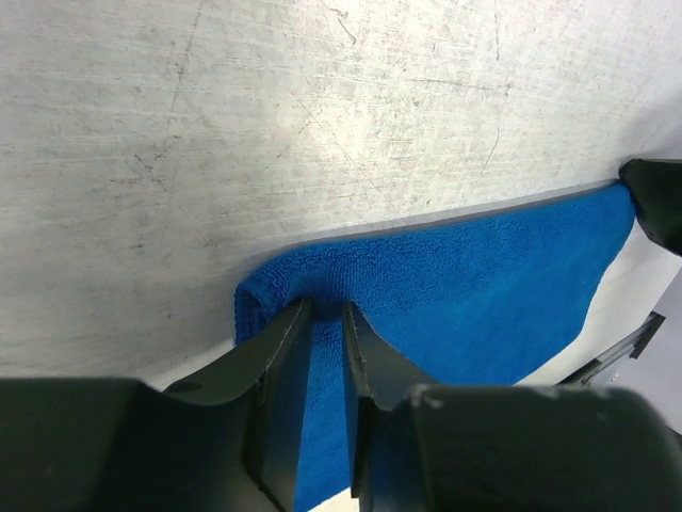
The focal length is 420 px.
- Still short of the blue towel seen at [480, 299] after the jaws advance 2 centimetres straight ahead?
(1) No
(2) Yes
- 2
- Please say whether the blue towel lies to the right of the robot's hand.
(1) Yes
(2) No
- 1
